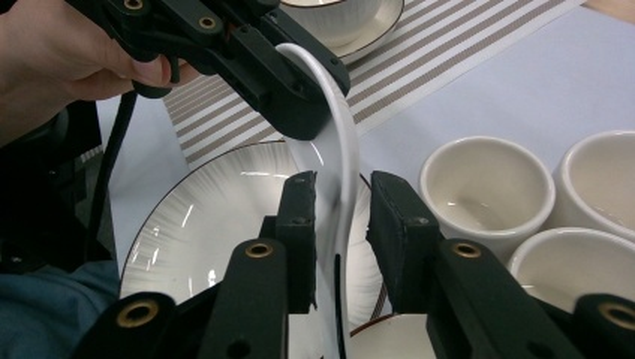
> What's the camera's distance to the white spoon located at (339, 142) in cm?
10.1 centimetres
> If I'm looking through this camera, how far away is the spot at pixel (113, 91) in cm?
19.6 centimetres
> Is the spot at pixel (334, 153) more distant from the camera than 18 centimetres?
no
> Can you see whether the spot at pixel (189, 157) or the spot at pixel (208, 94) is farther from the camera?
the spot at pixel (208, 94)
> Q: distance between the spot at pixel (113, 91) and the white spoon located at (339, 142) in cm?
16.6 centimetres
